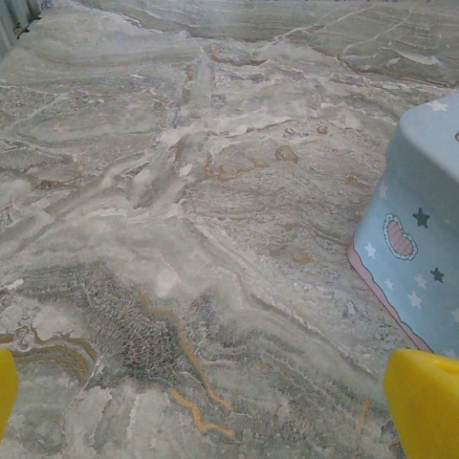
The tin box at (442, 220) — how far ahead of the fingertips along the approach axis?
0.040 m
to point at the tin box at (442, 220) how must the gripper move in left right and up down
Right 0.077 m / up 0.024 m
